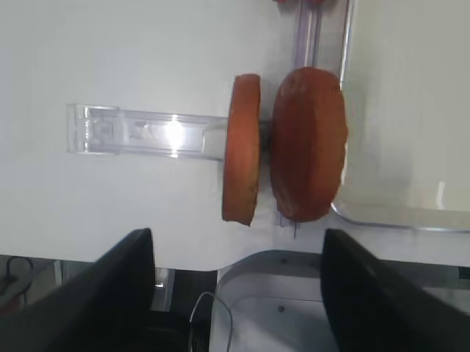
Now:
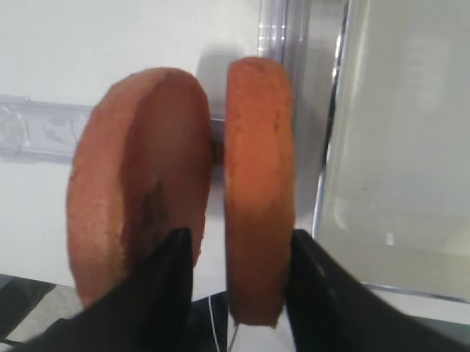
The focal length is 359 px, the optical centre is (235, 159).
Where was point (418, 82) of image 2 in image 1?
[379, 94]
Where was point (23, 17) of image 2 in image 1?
[125, 51]
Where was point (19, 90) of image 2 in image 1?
[112, 101]
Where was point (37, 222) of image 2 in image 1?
[106, 206]
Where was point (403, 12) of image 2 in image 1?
[368, 55]
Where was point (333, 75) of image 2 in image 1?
hidden
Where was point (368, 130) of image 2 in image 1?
[352, 123]
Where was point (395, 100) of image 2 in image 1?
[367, 105]
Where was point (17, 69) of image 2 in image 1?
[114, 86]
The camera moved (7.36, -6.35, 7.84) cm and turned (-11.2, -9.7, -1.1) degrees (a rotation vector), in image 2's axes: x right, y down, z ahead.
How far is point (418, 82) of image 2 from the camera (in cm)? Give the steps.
Match in image 1: (379, 94)
Lens distortion: small
Without the rotation = (379, 94) rotated by (11.2, 9.7, 1.1) degrees = (469, 12)
Shift in y = 12 - 82 = -70 px
Pixels from centre = 12 - 159 = -147 px
Depth = (focal length * move down - pixels from centre * move ahead) / shift = (359 * (-6.35) - (-147) * 7.84) / (-70) = (-2279.65 - (-1152.48)) / (-70) = -1127.17 / (-70) = 16.1 cm
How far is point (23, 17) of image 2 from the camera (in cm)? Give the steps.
Match in image 1: (125, 51)
Lens distortion: small
Without the rotation = (125, 51) rotated by (11.2, 9.7, 1.1) degrees = (186, -27)
Shift in x = 186 - 23 = 163 px
Pixels from centre = 186 - 235 = -49 px
Depth = (focal length * move right - pixels from centre * move ahead) / shift = (359 * 7.36 - (-49) * 7.84) / 163 = (2642.24 - (-384.16)) / 163 = 3026.4 / 163 = 18.6 cm
